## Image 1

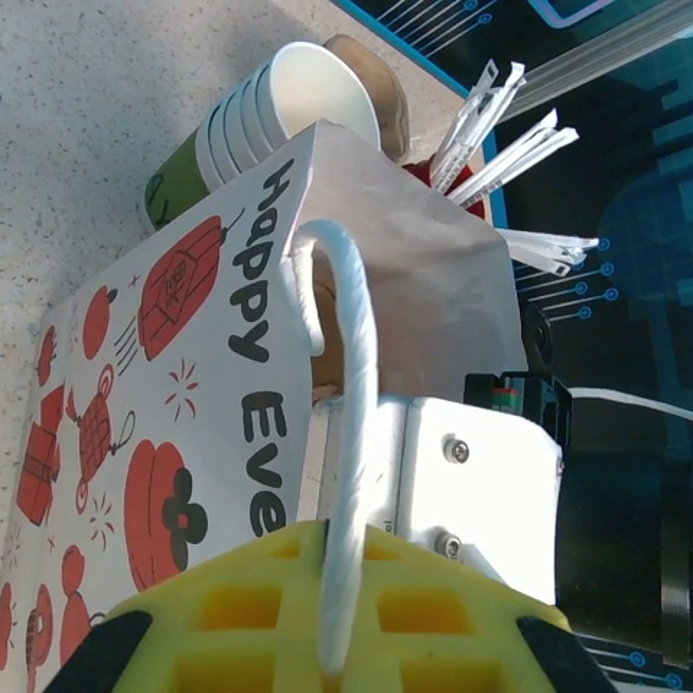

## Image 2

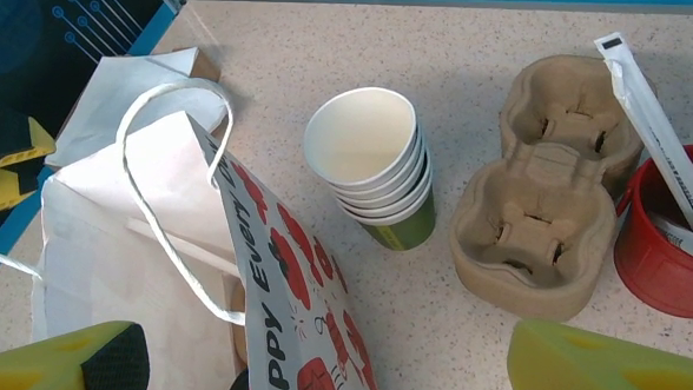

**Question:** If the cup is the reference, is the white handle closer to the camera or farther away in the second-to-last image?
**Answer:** closer

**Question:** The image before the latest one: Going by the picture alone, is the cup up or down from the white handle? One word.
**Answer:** up

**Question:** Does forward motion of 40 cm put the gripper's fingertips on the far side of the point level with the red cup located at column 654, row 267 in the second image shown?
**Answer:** yes

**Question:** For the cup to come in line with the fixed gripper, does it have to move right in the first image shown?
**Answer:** yes

